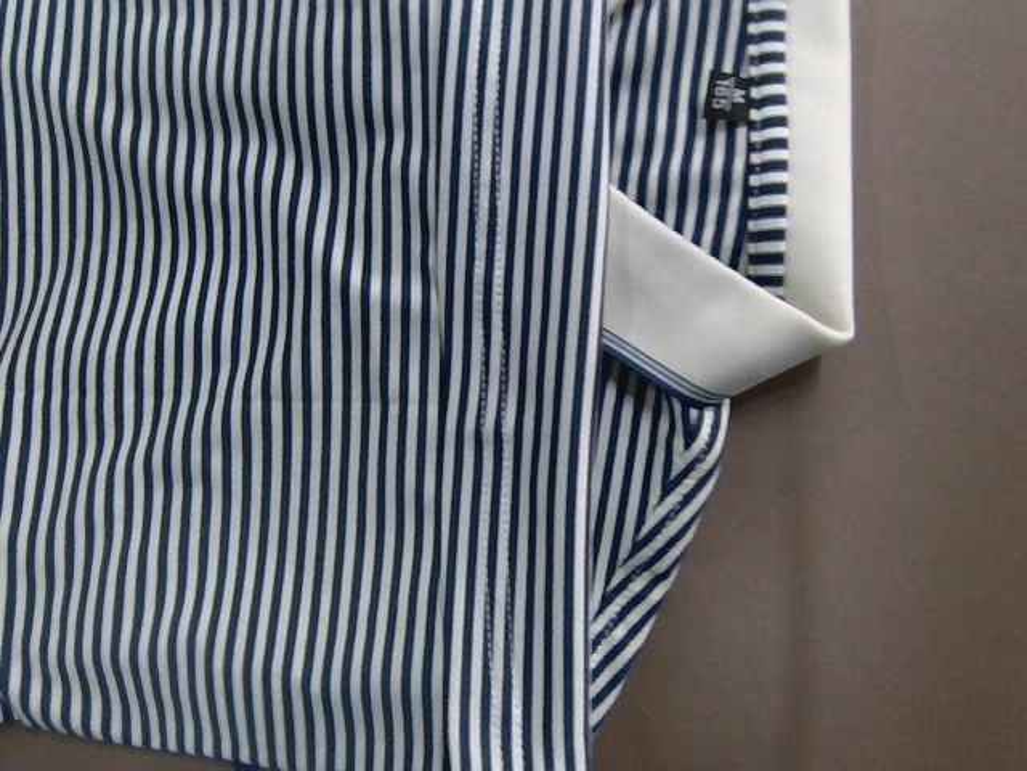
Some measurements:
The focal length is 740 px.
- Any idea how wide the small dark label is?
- The small dark label has a width of 0.012 m.
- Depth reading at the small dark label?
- The small dark label appears at a camera distance of 0.222 m.
